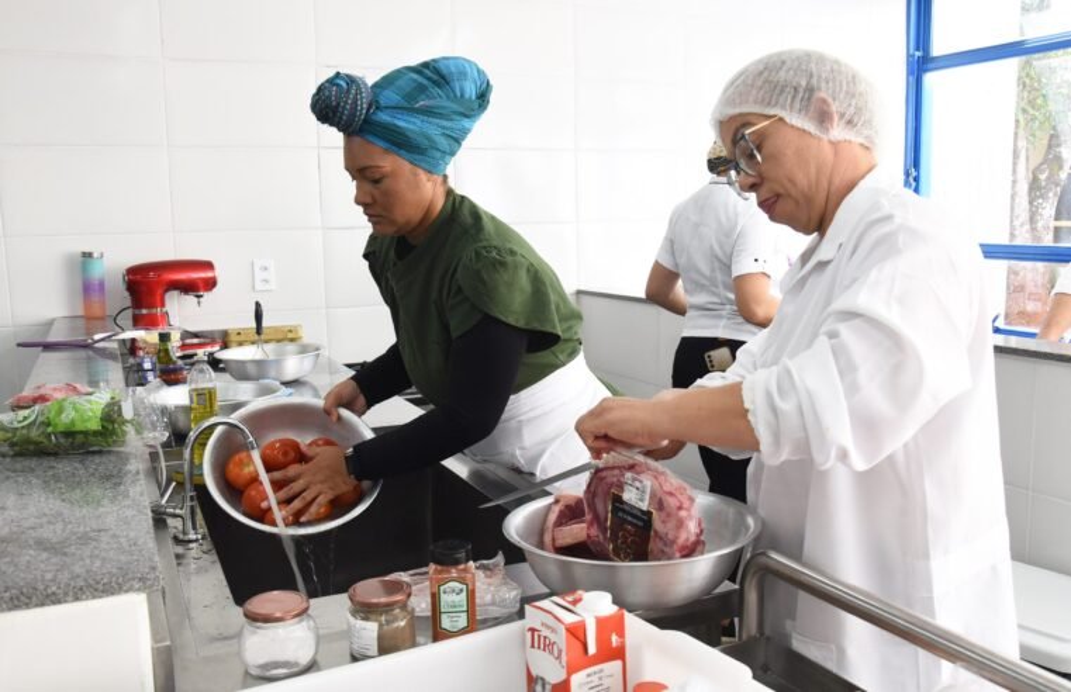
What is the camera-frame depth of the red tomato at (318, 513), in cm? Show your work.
Opposite edges: (300, 516), (334, 509)
Actual span across the view ≈ 5.2 cm
Span in the image = √((334 − 300)² + (516 − 509)²) = 35 px
Focal length ≈ 950 px
Depth = focal length × actual span / span in the image = 950 × 5.2 / 35 = 141.1 cm
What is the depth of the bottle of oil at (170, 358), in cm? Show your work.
Opposite edges: (164, 330), (173, 385)
Actual span across the view ≈ 13.6 cm
Span in the image = √((173 − 164)² + (385 − 330)²) = 56 px
Depth = focal length × actual span / span in the image = 950 × 13.6 / 56 = 230.7 cm
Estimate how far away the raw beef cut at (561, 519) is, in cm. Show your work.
Opposite edges: (561, 494), (561, 550)
Actual span across the view ≈ 7.1 cm
Span in the image = 550 − 494 = 56 px
Depth = focal length × actual span / span in the image = 950 × 7.1 / 56 = 120.4 cm
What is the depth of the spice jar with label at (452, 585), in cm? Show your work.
Opposite edges: (449, 540), (454, 637)
Actual span across the view ≈ 10.5 cm
Span in the image = √((454 − 449)² + (637 − 540)²) = 97 px
Depth = focal length × actual span / span in the image = 950 × 10.5 / 97 = 102.8 cm
